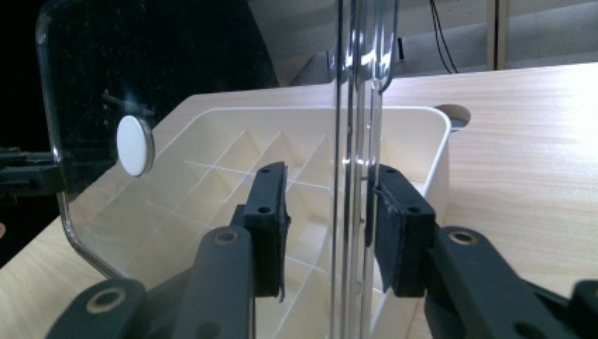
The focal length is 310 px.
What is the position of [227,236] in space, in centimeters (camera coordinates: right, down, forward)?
(-1.6, 1.5, 6.9)

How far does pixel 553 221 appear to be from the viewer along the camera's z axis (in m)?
0.206

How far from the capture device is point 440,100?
1.109 ft

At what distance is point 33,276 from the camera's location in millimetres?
416

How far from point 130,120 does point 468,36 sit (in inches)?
68.89

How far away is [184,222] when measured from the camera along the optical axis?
0.668 ft

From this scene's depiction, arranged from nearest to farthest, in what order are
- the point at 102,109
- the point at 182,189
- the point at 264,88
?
the point at 264,88, the point at 182,189, the point at 102,109

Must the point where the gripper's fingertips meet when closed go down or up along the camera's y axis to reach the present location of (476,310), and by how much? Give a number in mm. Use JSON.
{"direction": "down", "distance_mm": 17}

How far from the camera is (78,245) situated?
0.258 metres

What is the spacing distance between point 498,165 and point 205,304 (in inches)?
10.72

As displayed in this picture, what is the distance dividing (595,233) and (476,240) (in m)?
0.192

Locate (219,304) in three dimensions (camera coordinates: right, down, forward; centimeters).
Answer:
(-1.3, 2.2, 5.0)

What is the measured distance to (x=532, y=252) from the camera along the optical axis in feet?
0.649

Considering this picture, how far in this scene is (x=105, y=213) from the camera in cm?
24.8

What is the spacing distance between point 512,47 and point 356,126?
5.784 feet

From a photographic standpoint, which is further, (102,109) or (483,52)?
(483,52)

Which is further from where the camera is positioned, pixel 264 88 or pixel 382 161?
pixel 382 161

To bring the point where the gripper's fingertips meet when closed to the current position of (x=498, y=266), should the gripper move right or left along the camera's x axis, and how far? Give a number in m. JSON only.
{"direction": "right", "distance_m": 0.031}

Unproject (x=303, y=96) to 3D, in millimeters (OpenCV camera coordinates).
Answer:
(2, -29, 123)

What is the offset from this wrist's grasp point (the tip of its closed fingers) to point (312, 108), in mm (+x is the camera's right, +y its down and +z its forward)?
(-3, -31, 8)

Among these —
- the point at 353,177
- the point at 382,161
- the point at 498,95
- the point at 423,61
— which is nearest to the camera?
the point at 353,177

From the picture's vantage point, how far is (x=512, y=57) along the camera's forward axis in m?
1.381

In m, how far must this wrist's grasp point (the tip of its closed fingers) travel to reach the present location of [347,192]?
0.029

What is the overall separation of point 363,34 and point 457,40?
5.844ft

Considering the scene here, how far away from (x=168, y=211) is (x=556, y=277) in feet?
0.818

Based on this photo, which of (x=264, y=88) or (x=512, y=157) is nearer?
(x=264, y=88)

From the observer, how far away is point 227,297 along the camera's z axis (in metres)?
0.052
